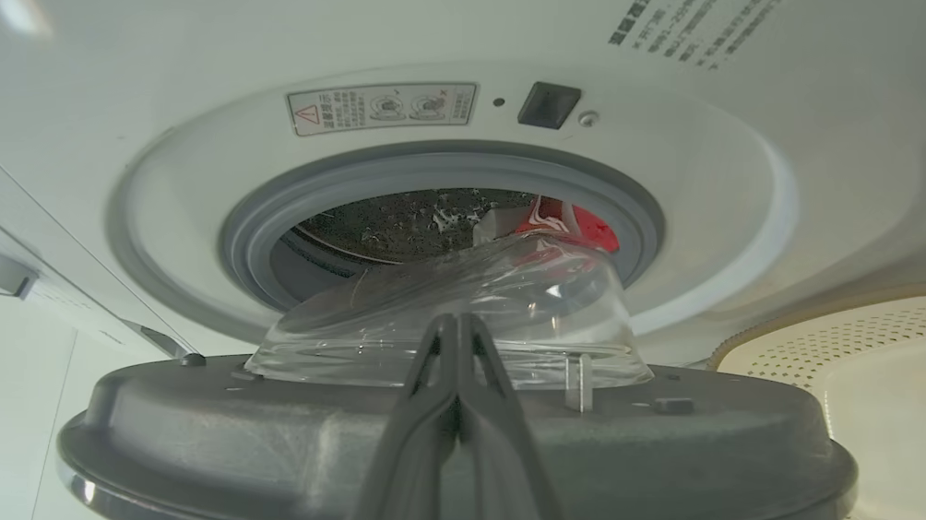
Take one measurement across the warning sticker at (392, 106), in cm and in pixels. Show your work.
True size ≈ 7.6 cm
Edges: (291, 114), (474, 100)
Size in the image = sqrt((474 - 291)^2 + (114 - 100)^2) = 184 px
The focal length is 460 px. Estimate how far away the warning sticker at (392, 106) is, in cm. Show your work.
Depth = focal length * true size / size in the image = 460 * 7.6 / 184 = 19.0 cm
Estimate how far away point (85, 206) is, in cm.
24.1
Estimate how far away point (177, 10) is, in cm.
13.3
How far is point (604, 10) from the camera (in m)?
0.127
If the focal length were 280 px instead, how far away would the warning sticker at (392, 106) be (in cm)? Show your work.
Depth = focal length * true size / size in the image = 280 * 7.6 / 184 = 11.6 cm
